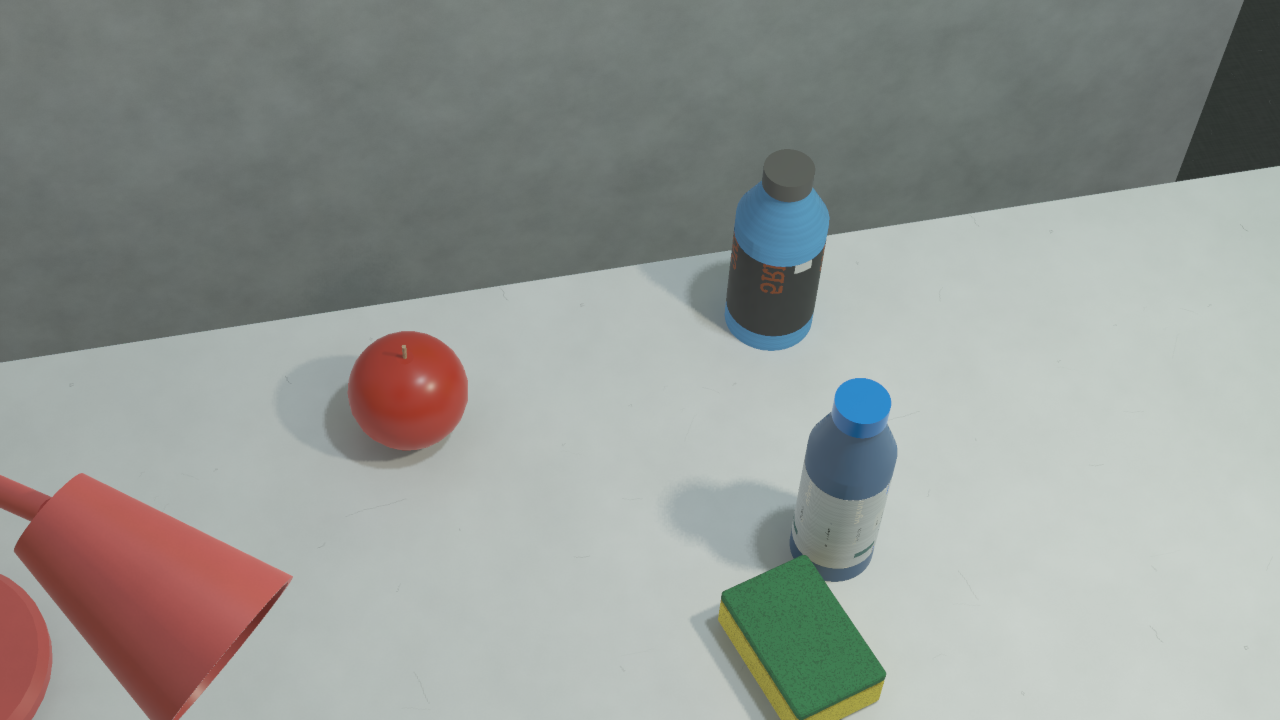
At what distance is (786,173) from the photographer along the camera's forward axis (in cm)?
111.8

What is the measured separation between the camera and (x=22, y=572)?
109.9cm

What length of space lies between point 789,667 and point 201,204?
2.597 feet

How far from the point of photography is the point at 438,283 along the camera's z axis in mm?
1778

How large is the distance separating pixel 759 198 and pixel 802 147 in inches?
24.43

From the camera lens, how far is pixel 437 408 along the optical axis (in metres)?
1.118

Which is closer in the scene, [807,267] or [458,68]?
[807,267]

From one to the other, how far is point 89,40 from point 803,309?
61.8cm

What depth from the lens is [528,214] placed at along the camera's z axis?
5.677 feet

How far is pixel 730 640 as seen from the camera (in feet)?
3.573

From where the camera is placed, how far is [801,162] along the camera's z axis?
3.688ft

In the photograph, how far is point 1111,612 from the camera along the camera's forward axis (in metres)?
1.109

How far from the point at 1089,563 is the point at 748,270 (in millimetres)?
264

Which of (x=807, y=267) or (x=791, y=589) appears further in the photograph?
(x=807, y=267)

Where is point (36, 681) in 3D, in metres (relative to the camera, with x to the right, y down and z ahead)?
(-0.325, 0.173, 1.041)

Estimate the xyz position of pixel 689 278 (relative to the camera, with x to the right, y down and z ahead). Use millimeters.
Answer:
(32, -53, 1248)

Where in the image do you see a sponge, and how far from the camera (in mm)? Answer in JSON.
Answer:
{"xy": [801, 644], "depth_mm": 1054}

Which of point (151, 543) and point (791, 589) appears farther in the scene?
point (791, 589)
